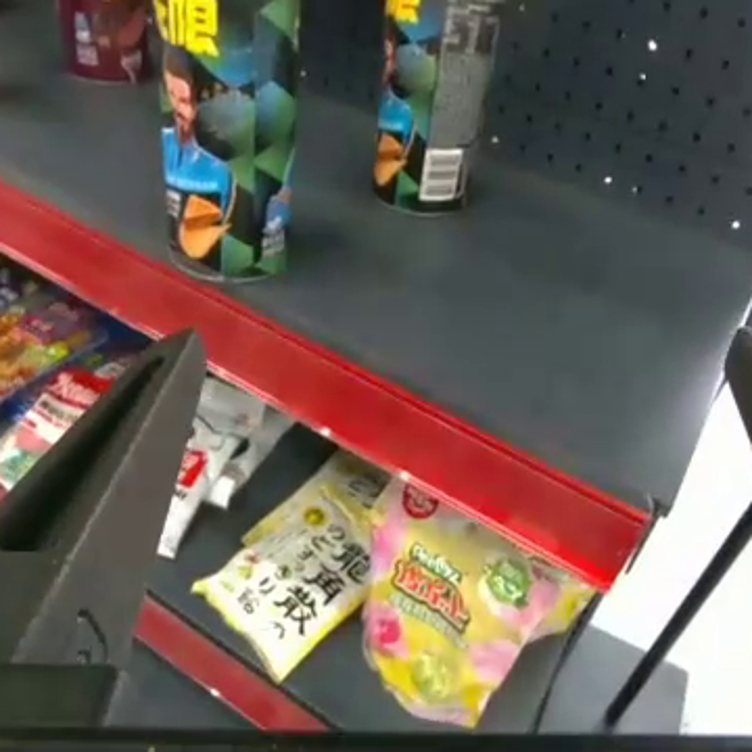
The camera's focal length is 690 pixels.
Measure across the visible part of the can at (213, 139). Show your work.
Physical size ≈ 6.3 cm
Endpoints: (161, 139), (293, 139)
Apparent size = 293 − 161 = 132 px
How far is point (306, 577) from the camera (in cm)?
67.9
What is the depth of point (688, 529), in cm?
111.0
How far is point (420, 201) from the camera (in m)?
0.450
